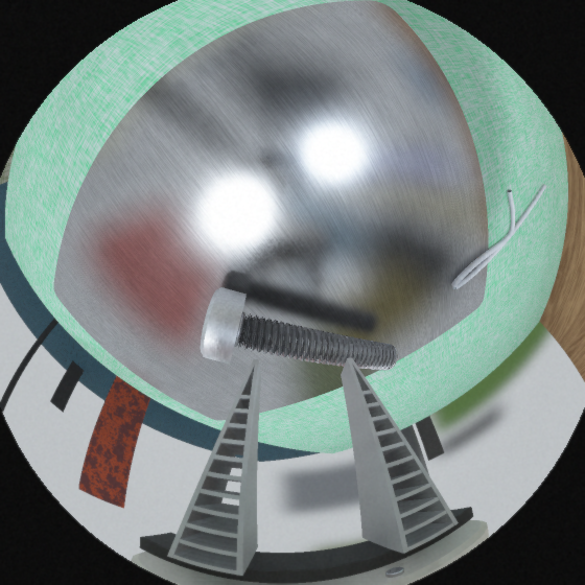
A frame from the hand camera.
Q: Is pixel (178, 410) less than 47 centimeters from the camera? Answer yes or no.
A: yes
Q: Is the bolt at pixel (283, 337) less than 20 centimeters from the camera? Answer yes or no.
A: yes
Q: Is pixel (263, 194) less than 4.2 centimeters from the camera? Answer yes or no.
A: no
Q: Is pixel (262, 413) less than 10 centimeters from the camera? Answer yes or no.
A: no
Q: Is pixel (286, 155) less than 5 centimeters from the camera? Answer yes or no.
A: no
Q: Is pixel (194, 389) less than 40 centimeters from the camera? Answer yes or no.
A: yes
